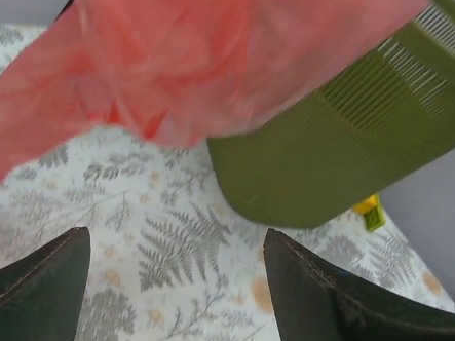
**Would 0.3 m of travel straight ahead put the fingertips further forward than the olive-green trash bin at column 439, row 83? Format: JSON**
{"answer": true}

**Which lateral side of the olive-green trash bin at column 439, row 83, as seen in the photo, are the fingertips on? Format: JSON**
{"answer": "left"}

